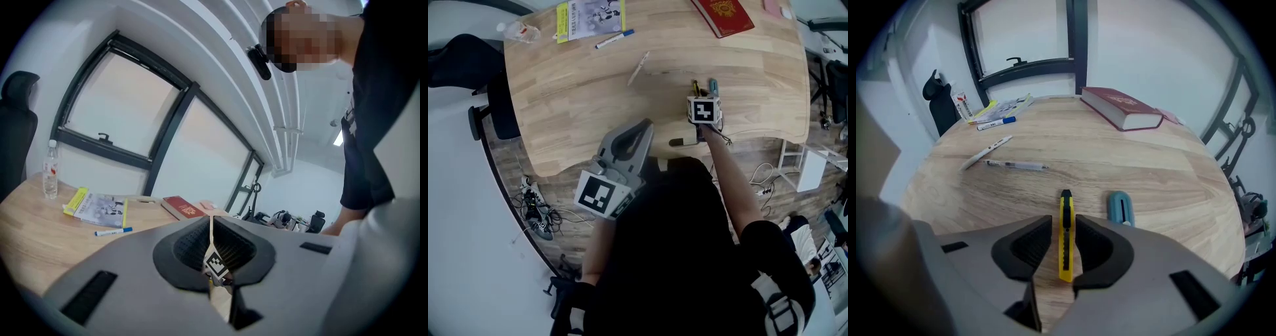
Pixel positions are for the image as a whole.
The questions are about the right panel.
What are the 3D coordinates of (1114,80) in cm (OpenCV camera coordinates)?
(37.8, -63.4, 55.1)

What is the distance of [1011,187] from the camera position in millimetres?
140

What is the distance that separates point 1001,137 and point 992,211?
189 millimetres

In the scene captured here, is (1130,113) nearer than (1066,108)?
Yes

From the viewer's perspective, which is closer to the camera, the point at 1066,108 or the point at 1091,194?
the point at 1091,194

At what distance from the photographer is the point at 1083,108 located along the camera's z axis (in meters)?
0.31

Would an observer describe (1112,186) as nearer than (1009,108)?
Yes

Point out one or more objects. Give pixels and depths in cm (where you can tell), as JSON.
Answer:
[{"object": "blue cutter", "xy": [1120, 209], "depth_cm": 10.0}, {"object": "tabletop", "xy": [1151, 163], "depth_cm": 15.5}, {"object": "clear pen", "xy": [1017, 165]}, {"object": "yellow utility knife", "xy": [1066, 238], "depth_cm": 9.8}]

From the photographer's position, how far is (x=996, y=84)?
63.4cm

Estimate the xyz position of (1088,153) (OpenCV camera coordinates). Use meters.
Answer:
(0.045, -0.023, 0.177)

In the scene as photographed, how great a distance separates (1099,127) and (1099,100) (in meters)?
0.11

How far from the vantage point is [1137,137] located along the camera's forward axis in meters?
0.20

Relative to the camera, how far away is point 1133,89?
0.57m

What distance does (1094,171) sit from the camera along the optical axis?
0.15 m

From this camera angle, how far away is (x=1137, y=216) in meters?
0.10

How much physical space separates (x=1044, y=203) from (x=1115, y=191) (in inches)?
3.93

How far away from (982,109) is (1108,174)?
0.77m

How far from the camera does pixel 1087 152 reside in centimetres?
17.8
